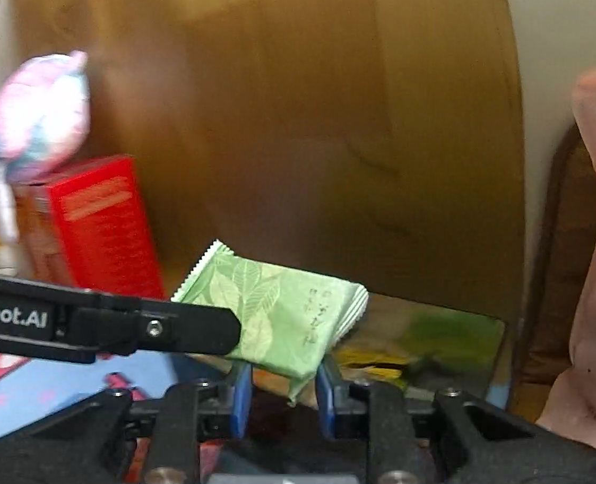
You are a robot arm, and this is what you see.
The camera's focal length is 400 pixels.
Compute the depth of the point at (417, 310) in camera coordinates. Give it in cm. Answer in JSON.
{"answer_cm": 26.3}

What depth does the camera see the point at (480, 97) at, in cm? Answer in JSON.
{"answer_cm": 21.6}

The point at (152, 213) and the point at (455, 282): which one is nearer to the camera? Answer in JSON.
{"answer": "point at (455, 282)"}

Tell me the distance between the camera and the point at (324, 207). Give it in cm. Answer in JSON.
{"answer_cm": 31.8}

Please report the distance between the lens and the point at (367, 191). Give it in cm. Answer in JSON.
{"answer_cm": 29.2}

